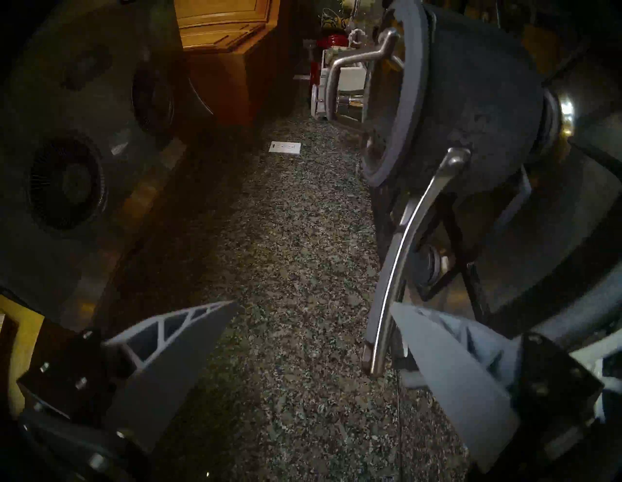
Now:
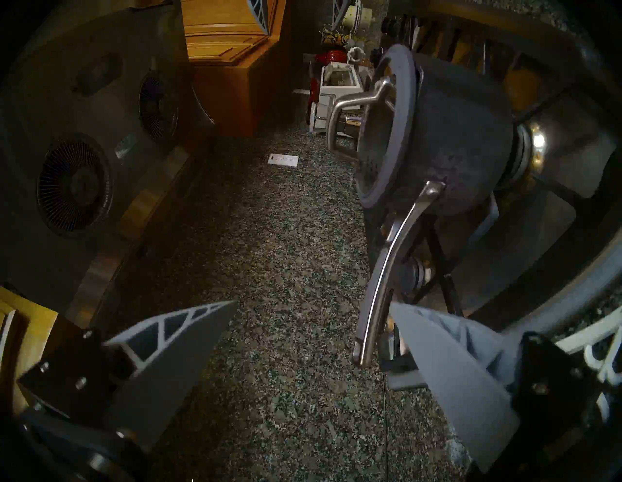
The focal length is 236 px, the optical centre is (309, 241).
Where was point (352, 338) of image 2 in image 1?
[363, 333]
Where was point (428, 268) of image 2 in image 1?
[445, 258]
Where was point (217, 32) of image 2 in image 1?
[213, 22]
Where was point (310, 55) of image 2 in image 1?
[310, 41]
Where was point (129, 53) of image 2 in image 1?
[119, 44]
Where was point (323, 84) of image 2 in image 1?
[324, 66]
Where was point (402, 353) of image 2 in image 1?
hidden
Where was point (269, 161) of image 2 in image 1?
[271, 150]
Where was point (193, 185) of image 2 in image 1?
[192, 177]
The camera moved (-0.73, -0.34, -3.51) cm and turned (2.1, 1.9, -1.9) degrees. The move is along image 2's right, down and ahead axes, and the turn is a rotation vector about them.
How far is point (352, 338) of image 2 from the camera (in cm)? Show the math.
Same point in image 1: (363, 333)
Lens distortion: small
With the camera's turn undone = (363, 333) rotated by (-2.1, -1.9, 1.9) degrees = (352, 344)
Shift in y = 344 − 338 = 6 px, too small to triangulate
Estimated depth ≈ 50.3 cm
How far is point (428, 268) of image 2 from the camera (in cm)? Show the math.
Same point in image 1: (445, 258)
Lens distortion: small
With the camera's turn undone = (445, 258) rotated by (-2.1, -1.9, 1.9) degrees = (434, 271)
Shift in x = 434 − 428 = 6 px, too small to triangulate
Estimated depth ≈ 30.5 cm
